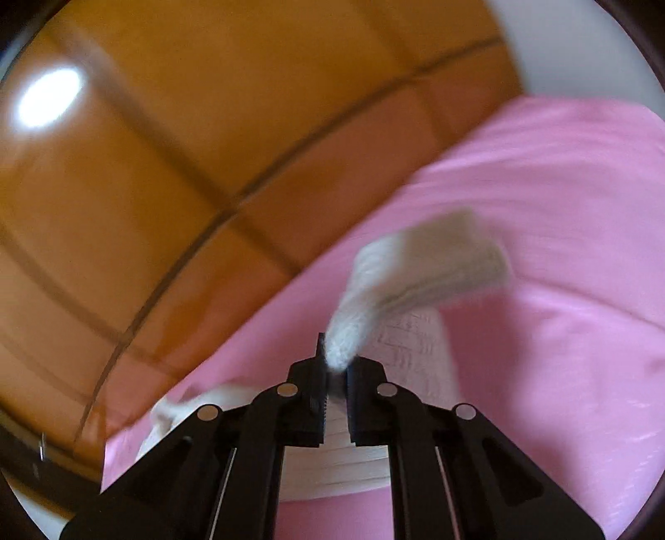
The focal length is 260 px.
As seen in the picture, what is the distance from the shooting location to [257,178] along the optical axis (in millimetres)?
359

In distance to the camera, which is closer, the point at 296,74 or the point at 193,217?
the point at 296,74

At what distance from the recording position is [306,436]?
0.063 metres

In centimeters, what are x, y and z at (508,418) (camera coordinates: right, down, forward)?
(13.0, 10.4, 13.6)

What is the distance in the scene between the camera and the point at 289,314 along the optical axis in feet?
1.317

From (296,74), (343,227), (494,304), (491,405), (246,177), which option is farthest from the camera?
(343,227)

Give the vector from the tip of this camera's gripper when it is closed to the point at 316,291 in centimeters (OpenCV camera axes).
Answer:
(-2.4, -1.6, 26.2)

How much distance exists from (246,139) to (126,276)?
0.322 meters

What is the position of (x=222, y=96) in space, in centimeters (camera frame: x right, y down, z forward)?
(-14.9, -24.7, 26.1)

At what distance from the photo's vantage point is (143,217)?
32.1 cm

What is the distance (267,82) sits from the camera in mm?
268

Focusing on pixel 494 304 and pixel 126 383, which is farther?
pixel 126 383

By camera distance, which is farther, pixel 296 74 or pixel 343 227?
pixel 343 227

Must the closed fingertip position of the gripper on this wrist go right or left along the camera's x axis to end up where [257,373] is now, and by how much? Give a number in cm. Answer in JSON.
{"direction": "left", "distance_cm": 11.1}

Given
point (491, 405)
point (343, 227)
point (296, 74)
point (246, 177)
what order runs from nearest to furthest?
point (491, 405), point (296, 74), point (246, 177), point (343, 227)

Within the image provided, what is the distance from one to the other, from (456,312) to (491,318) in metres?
0.034

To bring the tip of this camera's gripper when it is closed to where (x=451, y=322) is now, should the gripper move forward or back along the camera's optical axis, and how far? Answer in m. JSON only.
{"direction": "forward", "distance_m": 0.079}

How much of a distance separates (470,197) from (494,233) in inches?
3.28

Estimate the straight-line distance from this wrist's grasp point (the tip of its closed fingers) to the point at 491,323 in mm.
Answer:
147

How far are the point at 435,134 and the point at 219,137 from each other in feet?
1.203

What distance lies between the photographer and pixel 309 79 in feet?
0.928

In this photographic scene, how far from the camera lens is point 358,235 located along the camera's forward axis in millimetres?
416

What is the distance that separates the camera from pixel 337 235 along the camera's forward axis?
1.516 ft

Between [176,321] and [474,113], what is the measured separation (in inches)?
29.11

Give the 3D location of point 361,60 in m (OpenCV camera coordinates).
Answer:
(0.043, -0.327, 0.280)

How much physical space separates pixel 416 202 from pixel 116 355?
0.722m

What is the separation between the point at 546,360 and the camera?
139 mm
